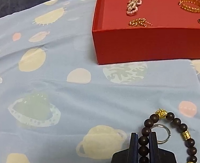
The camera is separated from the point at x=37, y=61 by 0.224 metres.
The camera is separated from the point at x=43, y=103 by 0.176 metres.
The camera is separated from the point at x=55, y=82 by 0.193 metres.
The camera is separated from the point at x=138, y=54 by 0.188 metres.
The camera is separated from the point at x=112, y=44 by 0.178 metres.
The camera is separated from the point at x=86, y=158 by 0.131 metres.
